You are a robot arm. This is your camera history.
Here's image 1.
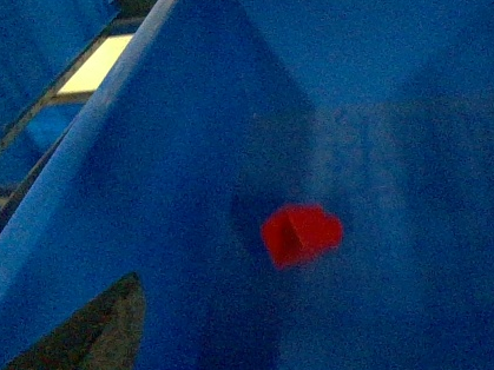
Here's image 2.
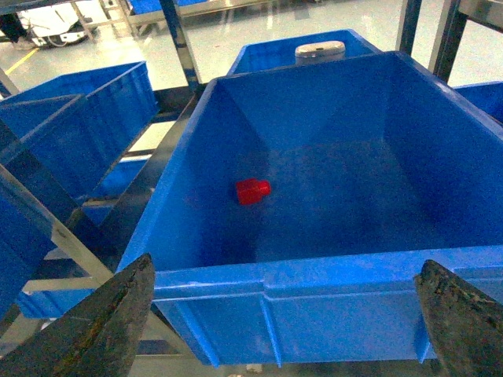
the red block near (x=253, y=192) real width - 2.4 inches
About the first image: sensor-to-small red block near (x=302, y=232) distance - 14.4 inches
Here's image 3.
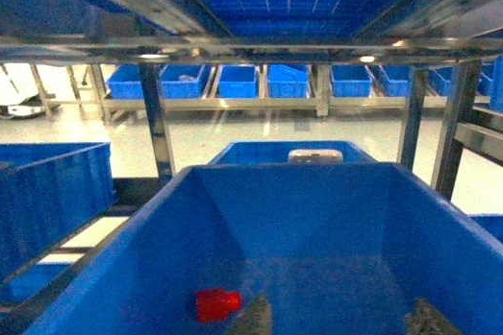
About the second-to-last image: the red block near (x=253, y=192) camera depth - 21.6 inches
